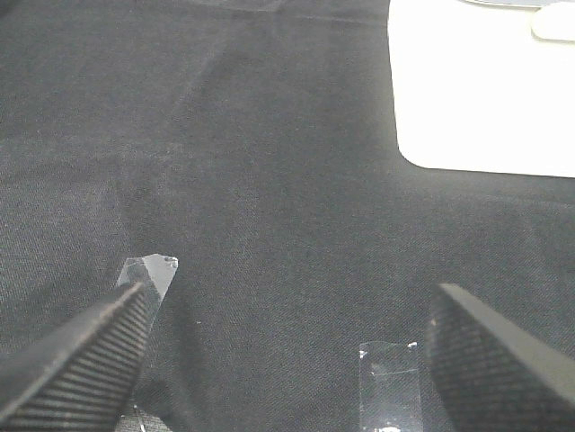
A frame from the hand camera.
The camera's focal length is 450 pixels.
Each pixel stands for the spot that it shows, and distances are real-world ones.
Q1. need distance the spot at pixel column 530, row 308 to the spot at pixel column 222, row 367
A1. 0.265 metres

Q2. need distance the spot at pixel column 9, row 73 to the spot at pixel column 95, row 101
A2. 0.141 metres

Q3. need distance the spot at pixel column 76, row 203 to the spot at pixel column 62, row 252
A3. 0.058 metres

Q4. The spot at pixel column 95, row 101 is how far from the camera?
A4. 0.564 metres

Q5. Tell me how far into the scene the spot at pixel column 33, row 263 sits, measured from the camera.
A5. 0.418 metres

